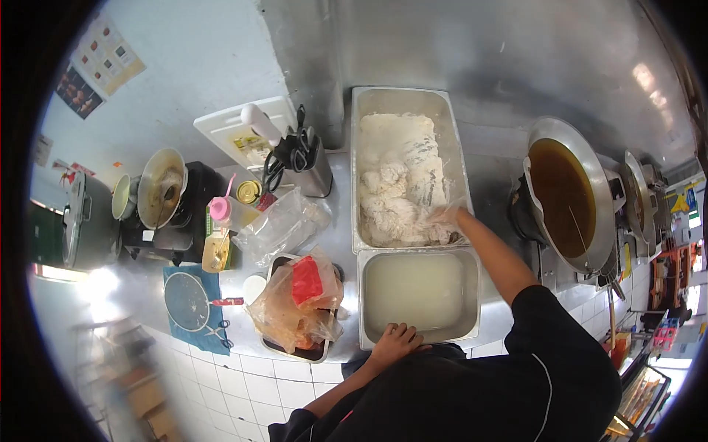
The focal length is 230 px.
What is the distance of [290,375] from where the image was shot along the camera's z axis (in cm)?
128.3

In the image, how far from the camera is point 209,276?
626mm

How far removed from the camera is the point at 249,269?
25.92 inches

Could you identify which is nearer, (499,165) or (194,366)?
(499,165)

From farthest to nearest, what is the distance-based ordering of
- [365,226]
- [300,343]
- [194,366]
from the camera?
[194,366] → [365,226] → [300,343]

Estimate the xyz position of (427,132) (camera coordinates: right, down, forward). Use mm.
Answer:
(191, -322, 780)

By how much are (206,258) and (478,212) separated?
0.970 m

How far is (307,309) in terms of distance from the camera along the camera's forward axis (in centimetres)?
44.3

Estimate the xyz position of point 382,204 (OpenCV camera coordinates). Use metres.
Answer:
(0.020, -0.044, 0.657)

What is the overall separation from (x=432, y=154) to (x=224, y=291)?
901 mm

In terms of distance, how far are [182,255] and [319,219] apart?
546 mm

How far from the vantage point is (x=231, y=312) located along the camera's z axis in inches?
24.00

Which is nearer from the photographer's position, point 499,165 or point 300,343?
point 300,343

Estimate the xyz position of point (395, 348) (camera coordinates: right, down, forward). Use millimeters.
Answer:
(47, 300, 463)

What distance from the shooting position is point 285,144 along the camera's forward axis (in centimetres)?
45.2

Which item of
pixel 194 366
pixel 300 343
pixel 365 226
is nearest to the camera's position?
pixel 300 343

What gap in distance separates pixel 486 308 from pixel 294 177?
0.735m

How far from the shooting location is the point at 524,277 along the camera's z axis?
1.146 feet

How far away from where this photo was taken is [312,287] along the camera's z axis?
477 mm

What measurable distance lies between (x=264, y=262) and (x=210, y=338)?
1.355ft

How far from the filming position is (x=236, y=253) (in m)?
0.679

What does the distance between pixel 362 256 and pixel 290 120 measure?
1.194 feet

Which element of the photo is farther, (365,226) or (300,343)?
(365,226)
